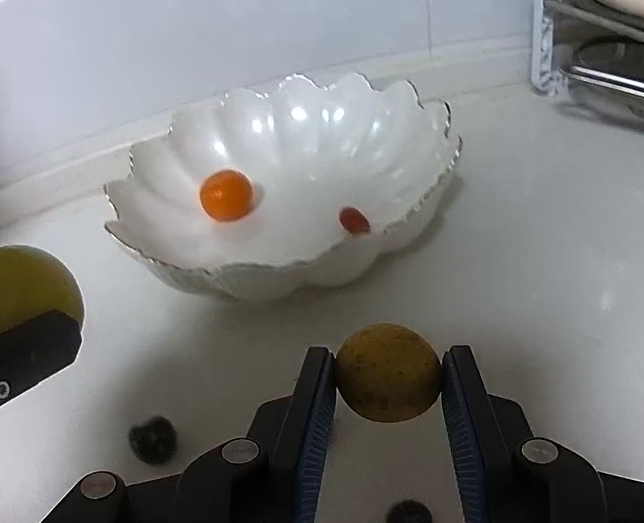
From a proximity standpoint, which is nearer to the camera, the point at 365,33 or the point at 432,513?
the point at 432,513

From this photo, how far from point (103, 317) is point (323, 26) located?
1.184 ft

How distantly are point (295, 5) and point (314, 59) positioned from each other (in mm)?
66

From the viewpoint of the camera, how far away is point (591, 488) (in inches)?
2.44

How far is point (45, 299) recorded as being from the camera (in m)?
0.142

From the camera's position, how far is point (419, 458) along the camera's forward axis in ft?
0.773

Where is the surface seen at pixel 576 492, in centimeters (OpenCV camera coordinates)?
(3.8, 3.7, 6.2)

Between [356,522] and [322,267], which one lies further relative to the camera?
[322,267]

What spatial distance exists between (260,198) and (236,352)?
0.163 meters

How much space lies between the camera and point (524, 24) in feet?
1.671

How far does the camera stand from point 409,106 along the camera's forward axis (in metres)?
0.407

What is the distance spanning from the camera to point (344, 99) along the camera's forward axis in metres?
0.455

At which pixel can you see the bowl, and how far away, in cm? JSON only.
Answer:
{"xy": [162, 145], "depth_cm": 43.2}

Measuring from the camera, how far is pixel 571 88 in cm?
51.5

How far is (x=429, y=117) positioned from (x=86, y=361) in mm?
335

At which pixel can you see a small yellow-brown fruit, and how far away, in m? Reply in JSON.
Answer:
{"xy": [389, 373], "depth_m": 0.113}

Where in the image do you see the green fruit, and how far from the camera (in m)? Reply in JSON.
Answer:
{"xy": [21, 295], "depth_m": 0.135}

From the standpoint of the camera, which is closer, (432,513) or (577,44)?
(432,513)

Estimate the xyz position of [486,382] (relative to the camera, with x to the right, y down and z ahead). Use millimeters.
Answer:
(93, 71, 261)

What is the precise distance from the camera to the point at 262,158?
1.543 feet
